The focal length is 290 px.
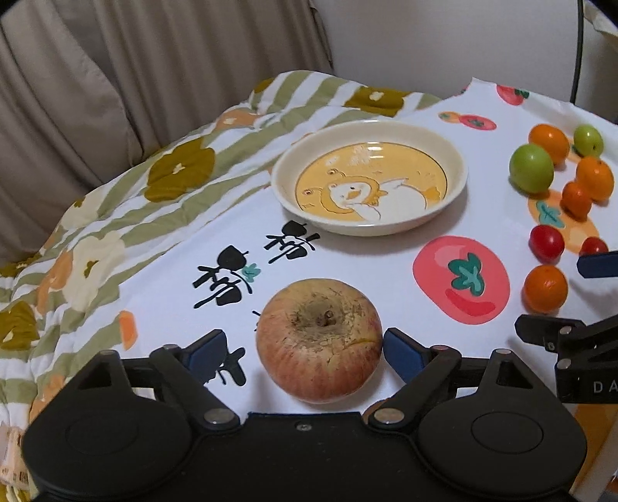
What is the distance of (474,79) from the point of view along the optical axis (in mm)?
405

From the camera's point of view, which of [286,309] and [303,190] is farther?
[303,190]

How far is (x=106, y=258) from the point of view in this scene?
2.079 ft

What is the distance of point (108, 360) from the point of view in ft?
0.257

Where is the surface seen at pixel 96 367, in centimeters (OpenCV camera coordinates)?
(-7.0, 3.4, 7.5)

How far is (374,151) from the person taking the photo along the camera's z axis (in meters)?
0.317

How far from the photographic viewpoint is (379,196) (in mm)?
267

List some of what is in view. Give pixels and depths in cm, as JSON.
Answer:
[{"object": "reddish-yellow apple", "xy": [320, 340], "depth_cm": 13.3}, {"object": "cream duck plate", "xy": [456, 174], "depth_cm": 23.6}, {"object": "flowered quilt", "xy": [116, 216], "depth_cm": 75.0}]

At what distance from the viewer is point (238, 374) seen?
0.634 feet

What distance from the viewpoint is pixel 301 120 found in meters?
0.775

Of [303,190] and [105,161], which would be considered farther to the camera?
[105,161]

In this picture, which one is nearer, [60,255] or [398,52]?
[60,255]

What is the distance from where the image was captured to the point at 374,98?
2.674ft

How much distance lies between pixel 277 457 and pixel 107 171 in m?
1.241

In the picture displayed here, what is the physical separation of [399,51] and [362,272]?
1.143 metres

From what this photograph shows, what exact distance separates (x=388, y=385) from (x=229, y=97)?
135.3 centimetres

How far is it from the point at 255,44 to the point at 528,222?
1357 mm

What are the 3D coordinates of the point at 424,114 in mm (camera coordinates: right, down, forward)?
(192, -243, 380)
